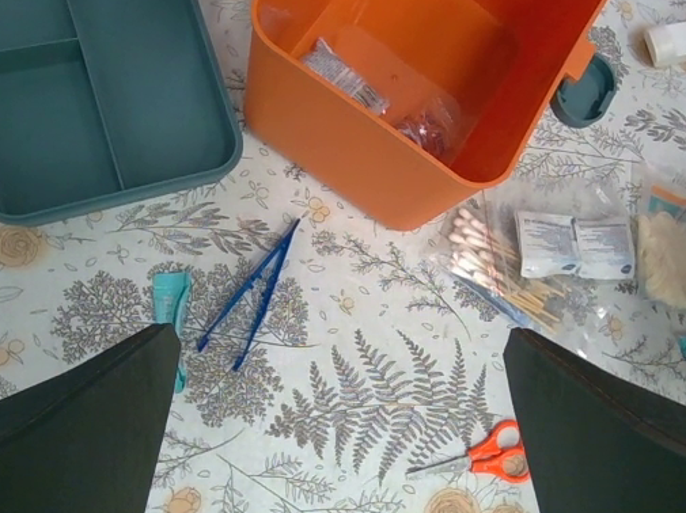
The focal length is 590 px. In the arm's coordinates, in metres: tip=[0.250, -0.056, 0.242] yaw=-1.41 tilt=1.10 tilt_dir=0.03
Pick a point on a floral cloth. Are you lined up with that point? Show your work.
Floral cloth: at (367, 391)
Spot straight below the gripper: (256, 368)
Gap right in the picture ≈ 0.075 m
Gap up in the picture ≈ -0.014 m
Picture right, in the arm's axes = (cos(yaw), sin(yaw)) = (cos(-1.41), sin(-1.41)) = (0.160, -0.987)
Picture up, in the arm's axes = (-sin(yaw), cos(yaw)) = (0.987, 0.160)
Move = gap right * picture right + gap up * picture up = 0.075 * (0.160, -0.987) + (-0.014) * (0.987, 0.160) = (-0.002, -0.076) m
Target = tip + move = (0.250, -0.056) + (-0.002, -0.076) = (0.248, -0.132) m
Distance to move = sqrt((-0.002)^2 + (-0.076)^2) = 0.076 m
Lined up (within 0.02 m)? 0.076 >= 0.02, so no
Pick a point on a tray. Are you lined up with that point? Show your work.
Tray: at (95, 120)
Spot straight below the gripper: (256, 368)
Gap right in the picture ≈ -0.109 m
Gap up in the picture ≈ 0.155 m
Picture right, in the arm's axes = (cos(yaw), sin(yaw)) = (cos(-1.41), sin(-1.41)) = (0.160, -0.987)
Picture up, in the arm's axes = (-sin(yaw), cos(yaw)) = (0.987, 0.160)
Move = gap right * picture right + gap up * picture up = -0.109 * (0.160, -0.987) + 0.155 * (0.987, 0.160) = (0.136, 0.132) m
Target = tip + move = (0.250, -0.056) + (0.136, 0.132) = (0.386, 0.076) m
Distance to move = sqrt(0.136^2 + 0.132^2) = 0.190 m
Lined up (within 0.02 m)? 0.190 >= 0.02, so no
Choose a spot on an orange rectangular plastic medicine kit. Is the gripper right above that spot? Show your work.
Orange rectangular plastic medicine kit: at (455, 14)
Spot straight below the gripper: (256, 368)
Gap right in the picture ≈ 0.145 m
Gap up in the picture ≈ 0.276 m
Picture right, in the arm's axes = (cos(yaw), sin(yaw)) = (cos(-1.41), sin(-1.41)) = (0.160, -0.987)
Picture up, in the arm's axes = (-sin(yaw), cos(yaw)) = (0.987, 0.160)
Move = gap right * picture right + gap up * picture up = 0.145 * (0.160, -0.987) + 0.276 * (0.987, 0.160) = (0.296, -0.099) m
Target = tip + move = (0.250, -0.056) + (0.296, -0.099) = (0.546, -0.155) m
Distance to move = sqrt(0.296^2 + (-0.099)^2) = 0.312 m
Lined up (within 0.02 m)? 0.312 >= 0.02, so no
